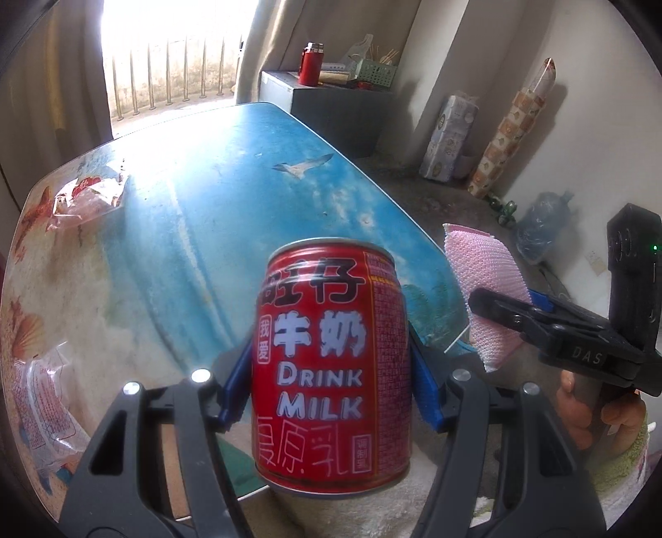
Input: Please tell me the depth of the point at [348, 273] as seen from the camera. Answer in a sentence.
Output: Measured from the camera, the point at [348, 273] is 0.081 metres away.
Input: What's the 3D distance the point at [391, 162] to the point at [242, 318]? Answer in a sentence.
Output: The Euclidean distance from the point at [391, 162] to the point at [242, 318] measures 1.373 metres.
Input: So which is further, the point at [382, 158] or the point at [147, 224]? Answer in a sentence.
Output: Between the point at [382, 158] and the point at [147, 224], the one lying at greater depth is the point at [382, 158].
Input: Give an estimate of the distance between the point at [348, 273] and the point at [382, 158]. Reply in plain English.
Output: Straight-line distance, the point at [348, 273] to the point at [382, 158]: 1.441 metres.
